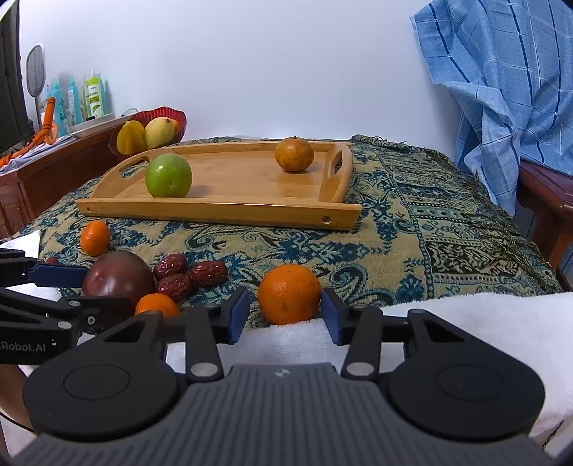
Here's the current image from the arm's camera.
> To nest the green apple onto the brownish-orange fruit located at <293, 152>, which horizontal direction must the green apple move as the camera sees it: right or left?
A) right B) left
A) right
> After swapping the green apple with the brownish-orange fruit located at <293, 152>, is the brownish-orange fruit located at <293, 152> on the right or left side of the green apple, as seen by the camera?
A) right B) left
B) left
